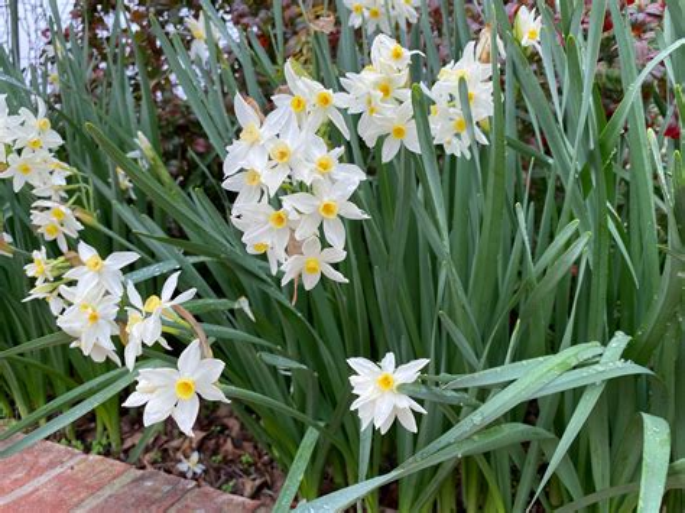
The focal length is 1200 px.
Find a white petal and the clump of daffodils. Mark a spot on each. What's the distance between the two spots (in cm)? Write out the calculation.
White petal: at (187, 414), depth ≈ 50.7 cm
Clump of daffodils: at (292, 182), depth ≈ 54.5 cm
Difference in the image plane ≈ 10.9 cm
Depth difference = 54.5 - 50.7 = 3.8 cm
Distance = sqrt(difference in the image plane^2 + depth difference^2) = sqrt(10.9^2 + 3.8^2) = 11.5 cm
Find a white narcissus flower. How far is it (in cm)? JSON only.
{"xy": [178, 389], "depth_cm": 50.9}
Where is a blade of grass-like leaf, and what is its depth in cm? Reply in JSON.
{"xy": [581, 412], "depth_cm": 51.9}
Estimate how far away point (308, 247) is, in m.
0.545
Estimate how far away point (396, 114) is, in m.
0.540
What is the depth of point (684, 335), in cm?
55.6
